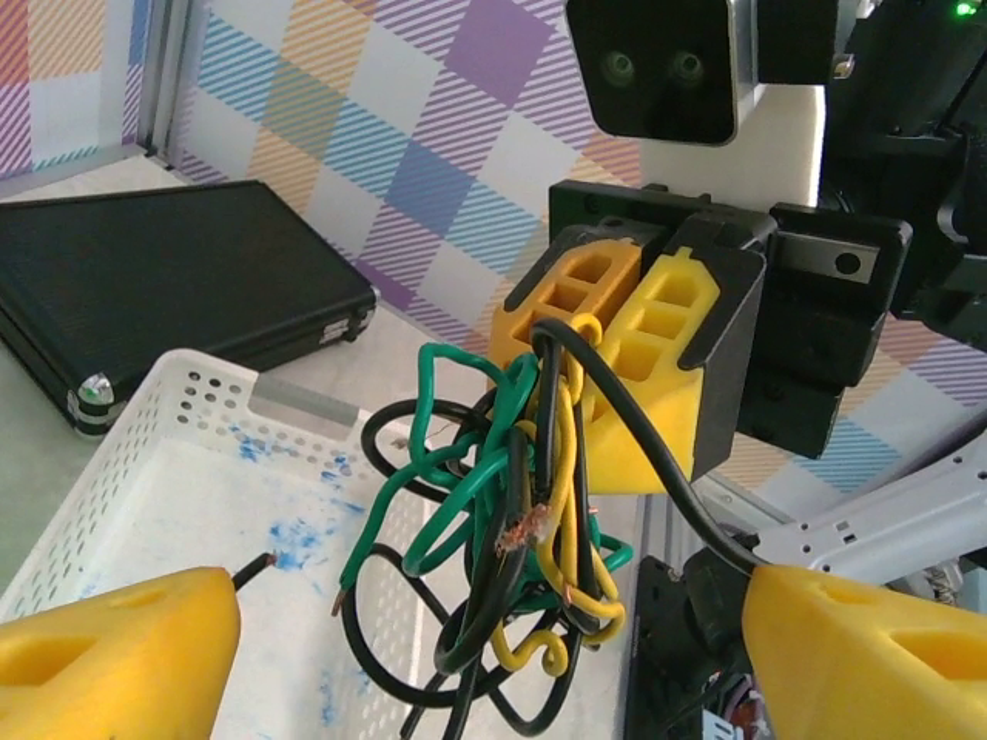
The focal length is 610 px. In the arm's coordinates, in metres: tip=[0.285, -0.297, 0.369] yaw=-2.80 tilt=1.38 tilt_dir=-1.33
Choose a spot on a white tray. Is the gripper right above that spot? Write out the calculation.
White tray: pixel (170, 492)
Where the gripper would land: (448, 646)
Gap right in the image ~ -0.092 m
Gap up in the image ~ 0.242 m
Image right, in the arm's axes = (cos(yaw), sin(yaw)) = (cos(-2.80), sin(-2.80)) = (-0.942, -0.335)
Image up, in the arm's axes = (-sin(yaw), cos(yaw)) = (0.335, -0.942)
Move = gap right * image right + gap up * image up = -0.092 * (-0.942, -0.335) + 0.242 * (0.335, -0.942) = (0.168, -0.197) m
Goal = tip + move = (0.285, -0.297) + (0.168, -0.197) = (0.453, -0.494) m
Distance to move = sqrt(0.168**2 + (-0.197)**2) = 0.259 m
Lined up (within 0.02 m)? 0.259 >= 0.02, so no
